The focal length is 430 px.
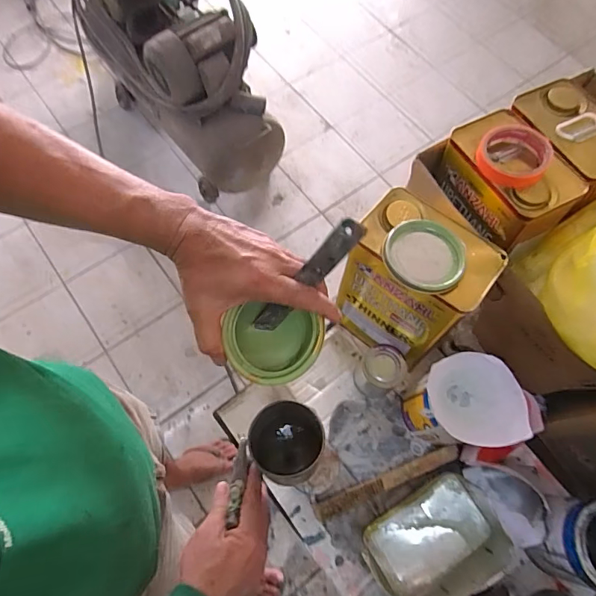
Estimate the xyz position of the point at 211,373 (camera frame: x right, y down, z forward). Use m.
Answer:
(-0.282, 0.245, 1.397)

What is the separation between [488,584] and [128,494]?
46.0 cm

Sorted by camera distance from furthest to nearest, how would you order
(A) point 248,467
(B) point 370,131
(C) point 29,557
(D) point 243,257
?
1. (B) point 370,131
2. (A) point 248,467
3. (D) point 243,257
4. (C) point 29,557

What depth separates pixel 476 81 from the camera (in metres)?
2.00

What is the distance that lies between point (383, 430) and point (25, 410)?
0.50m

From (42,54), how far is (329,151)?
1.50 meters

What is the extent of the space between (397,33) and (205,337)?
225.1 cm

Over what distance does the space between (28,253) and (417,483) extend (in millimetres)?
1555

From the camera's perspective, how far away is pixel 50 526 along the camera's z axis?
251 millimetres

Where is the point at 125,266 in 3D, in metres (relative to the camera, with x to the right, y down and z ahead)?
(-0.613, -0.113, 1.522)

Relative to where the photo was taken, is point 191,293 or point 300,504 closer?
point 191,293

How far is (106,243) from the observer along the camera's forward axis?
1561 millimetres

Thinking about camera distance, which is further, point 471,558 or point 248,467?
point 471,558

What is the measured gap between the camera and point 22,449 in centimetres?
26.8

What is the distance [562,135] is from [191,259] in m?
0.53

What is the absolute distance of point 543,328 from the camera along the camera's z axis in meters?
0.55

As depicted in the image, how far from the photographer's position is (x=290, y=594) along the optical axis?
118.1 centimetres

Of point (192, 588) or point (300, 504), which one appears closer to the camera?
point (192, 588)

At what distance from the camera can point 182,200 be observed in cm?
38.5

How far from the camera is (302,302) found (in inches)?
15.22

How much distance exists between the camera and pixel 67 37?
6.777 ft

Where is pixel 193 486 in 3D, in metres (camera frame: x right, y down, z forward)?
(-0.299, 0.541, 1.227)

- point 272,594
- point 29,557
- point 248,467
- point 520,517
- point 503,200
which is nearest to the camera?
point 29,557
